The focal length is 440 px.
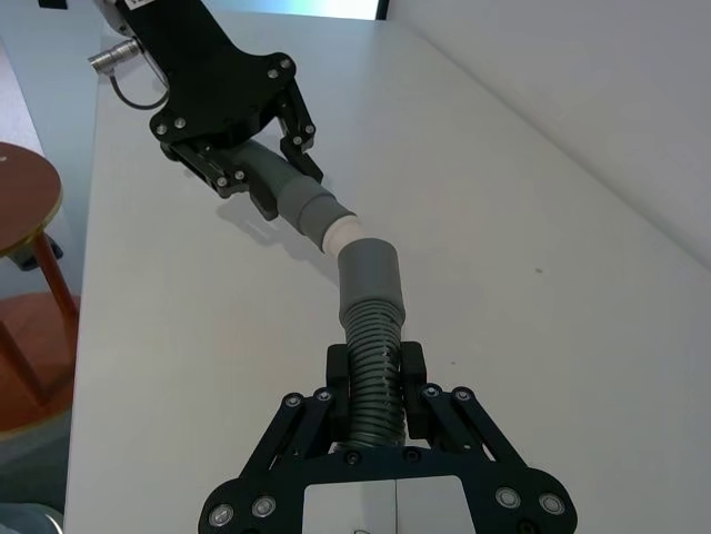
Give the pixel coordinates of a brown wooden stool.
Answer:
(21, 211)

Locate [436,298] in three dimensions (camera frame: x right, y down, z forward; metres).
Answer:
(0.060, 0.022, 0.316)

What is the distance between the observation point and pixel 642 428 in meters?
0.245

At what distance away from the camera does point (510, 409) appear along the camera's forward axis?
0.260 meters

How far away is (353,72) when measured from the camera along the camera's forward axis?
1.764ft

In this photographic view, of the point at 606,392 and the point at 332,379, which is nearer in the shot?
the point at 332,379

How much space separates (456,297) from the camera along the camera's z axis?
1.031 feet

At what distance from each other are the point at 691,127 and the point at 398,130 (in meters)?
0.251

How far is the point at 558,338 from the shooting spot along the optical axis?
28.5 centimetres

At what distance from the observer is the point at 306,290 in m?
0.292

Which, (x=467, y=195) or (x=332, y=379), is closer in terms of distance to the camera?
(x=332, y=379)

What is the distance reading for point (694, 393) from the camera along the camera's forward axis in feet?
0.832

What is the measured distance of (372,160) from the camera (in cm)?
42.4

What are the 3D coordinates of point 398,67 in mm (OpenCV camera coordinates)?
(55, -245, 533)

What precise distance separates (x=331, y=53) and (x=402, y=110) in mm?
174

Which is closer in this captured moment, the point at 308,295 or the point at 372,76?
the point at 308,295

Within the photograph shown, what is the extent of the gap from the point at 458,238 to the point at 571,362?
12.4 centimetres

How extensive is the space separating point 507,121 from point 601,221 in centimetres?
15.3
